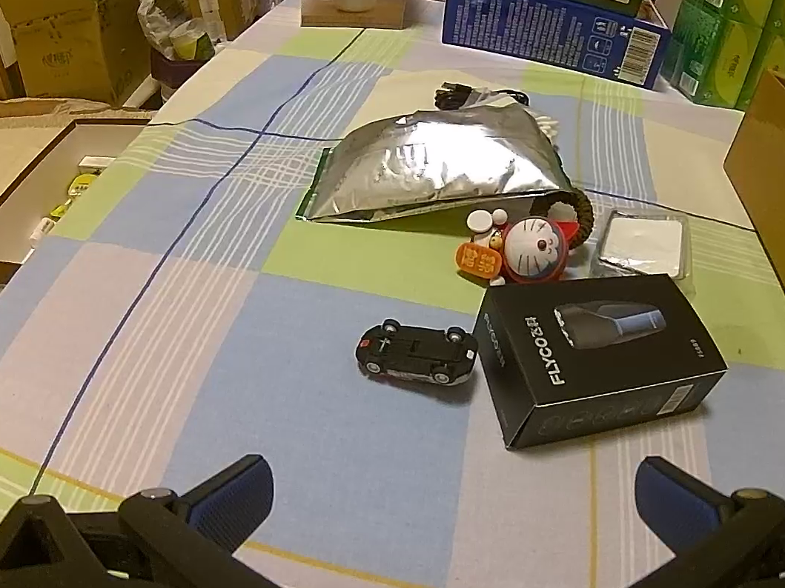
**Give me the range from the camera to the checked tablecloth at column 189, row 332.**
approx. 30.5 cm

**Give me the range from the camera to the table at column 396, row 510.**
approx. 25.9 cm

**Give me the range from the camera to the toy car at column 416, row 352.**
approx. 29.1 cm

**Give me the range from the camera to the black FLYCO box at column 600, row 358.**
approx. 27.9 cm

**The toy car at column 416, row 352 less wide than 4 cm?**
yes

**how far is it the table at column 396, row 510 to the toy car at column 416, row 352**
approx. 8.3 cm

